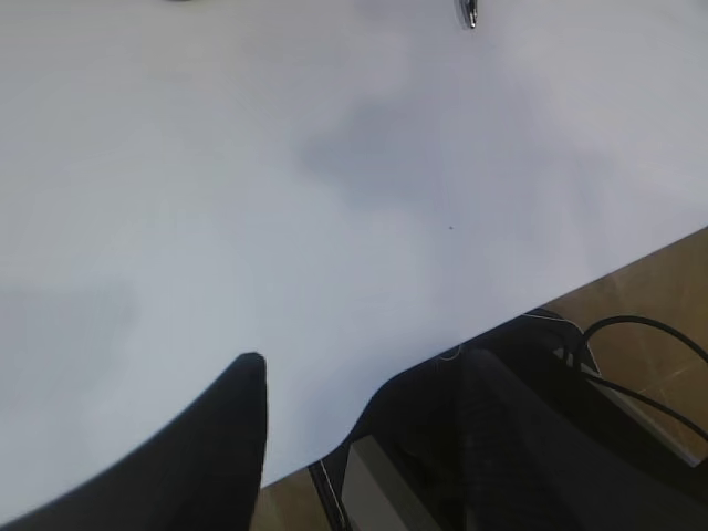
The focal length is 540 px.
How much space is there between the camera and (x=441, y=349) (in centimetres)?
33.9

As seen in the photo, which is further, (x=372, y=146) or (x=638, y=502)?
(x=372, y=146)

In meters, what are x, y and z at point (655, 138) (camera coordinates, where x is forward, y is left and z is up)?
(0.376, -0.205, 0.074)

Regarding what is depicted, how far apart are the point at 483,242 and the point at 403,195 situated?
0.198 feet

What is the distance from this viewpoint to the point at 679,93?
0.382m

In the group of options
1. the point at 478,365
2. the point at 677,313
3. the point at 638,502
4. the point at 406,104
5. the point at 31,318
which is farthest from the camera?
the point at 677,313

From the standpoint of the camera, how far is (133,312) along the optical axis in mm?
315

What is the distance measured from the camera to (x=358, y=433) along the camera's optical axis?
34.0 centimetres

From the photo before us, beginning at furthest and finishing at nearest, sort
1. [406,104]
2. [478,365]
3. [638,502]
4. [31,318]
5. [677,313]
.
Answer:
[677,313]
[406,104]
[31,318]
[478,365]
[638,502]

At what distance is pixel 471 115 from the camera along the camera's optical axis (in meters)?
0.358

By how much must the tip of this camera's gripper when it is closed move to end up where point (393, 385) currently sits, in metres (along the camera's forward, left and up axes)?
(0.214, -0.021, -0.053)

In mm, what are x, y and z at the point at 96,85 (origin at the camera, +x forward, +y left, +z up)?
(326, 153, 96)

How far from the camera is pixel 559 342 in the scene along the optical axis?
0.968 metres

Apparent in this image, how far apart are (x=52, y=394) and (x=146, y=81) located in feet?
0.617

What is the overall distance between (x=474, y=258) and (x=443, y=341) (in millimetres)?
56

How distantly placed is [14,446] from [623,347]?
3.862ft

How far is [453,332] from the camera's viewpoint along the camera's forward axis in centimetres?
34.1

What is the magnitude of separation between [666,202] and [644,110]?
66mm

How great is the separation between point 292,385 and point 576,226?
0.688ft

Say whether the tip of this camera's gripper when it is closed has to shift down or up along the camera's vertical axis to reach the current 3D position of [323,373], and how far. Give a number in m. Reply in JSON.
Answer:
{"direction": "down", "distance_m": 0.044}

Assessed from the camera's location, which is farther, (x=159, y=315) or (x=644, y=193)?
(x=644, y=193)

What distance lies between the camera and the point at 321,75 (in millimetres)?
347

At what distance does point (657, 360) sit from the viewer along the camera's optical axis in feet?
3.928

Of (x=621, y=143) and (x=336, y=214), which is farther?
(x=621, y=143)

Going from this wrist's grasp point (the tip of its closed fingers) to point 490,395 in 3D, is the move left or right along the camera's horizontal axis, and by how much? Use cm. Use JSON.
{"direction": "right", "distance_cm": 2.2}

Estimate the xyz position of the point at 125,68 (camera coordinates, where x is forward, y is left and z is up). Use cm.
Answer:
(33.0, 13.8, 10.8)

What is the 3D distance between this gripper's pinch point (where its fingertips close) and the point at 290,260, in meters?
0.216
